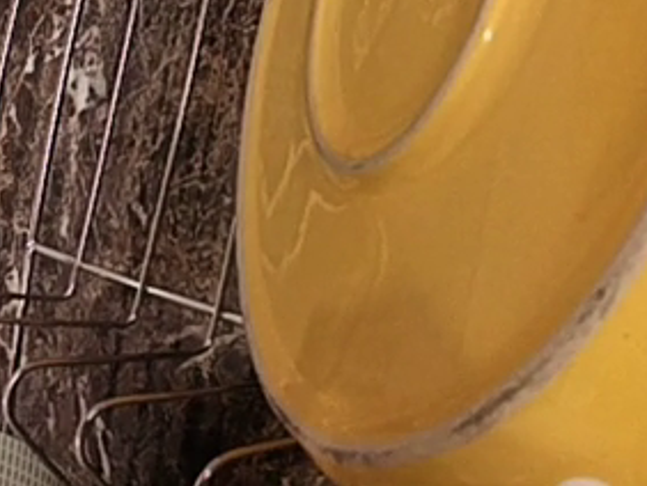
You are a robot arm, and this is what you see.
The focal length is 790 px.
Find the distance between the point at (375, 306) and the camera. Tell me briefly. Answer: About 11.7cm from the camera.
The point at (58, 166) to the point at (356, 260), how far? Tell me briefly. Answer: Somewhere around 20.7cm.
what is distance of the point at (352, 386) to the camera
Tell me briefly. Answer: 11.8cm.
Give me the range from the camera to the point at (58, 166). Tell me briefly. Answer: 29.9cm or so.
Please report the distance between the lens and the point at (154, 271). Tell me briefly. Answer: Roughly 27.2cm from the viewpoint.
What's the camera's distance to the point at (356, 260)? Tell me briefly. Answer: Its depth is about 12.7cm.
